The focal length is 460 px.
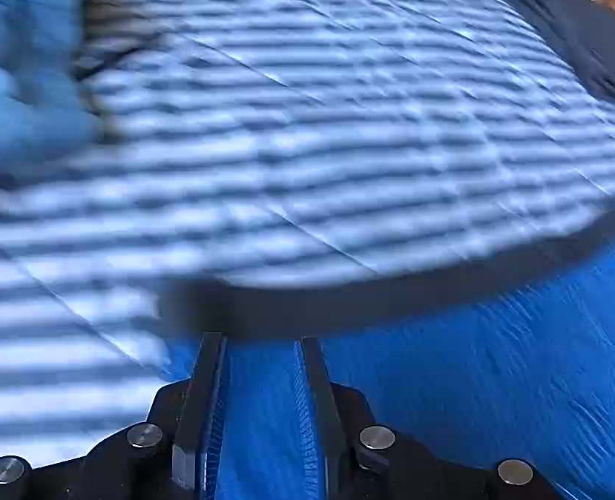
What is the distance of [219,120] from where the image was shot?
0.827 feet

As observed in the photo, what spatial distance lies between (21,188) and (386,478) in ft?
0.697

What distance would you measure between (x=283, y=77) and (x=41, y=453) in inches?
10.13

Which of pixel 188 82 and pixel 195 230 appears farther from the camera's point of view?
pixel 188 82

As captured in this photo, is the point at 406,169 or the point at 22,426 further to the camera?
the point at 406,169

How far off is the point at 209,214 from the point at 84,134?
74mm

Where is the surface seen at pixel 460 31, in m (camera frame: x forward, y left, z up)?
(0.391, -0.154, 0.208)

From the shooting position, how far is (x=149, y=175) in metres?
0.222

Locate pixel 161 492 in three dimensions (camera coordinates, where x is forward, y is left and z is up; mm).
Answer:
(67, 24, -42)

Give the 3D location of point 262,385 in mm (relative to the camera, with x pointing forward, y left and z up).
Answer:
(184, 18, -56)

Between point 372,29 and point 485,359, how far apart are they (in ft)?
0.891

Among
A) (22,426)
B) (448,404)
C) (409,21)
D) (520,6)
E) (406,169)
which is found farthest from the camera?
(520,6)

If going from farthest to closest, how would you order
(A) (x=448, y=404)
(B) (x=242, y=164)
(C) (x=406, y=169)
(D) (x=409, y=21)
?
1. (D) (x=409, y=21)
2. (C) (x=406, y=169)
3. (B) (x=242, y=164)
4. (A) (x=448, y=404)

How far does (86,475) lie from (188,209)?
0.169m

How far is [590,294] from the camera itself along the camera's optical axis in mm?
271

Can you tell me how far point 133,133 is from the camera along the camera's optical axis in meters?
0.231

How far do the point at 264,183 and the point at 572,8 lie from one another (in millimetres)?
519

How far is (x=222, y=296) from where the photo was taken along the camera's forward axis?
20.3 cm

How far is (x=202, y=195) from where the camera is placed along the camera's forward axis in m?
0.225

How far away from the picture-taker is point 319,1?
0.351 metres

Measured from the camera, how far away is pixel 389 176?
268 mm

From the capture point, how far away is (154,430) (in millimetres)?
76

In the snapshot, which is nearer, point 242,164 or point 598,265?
point 242,164
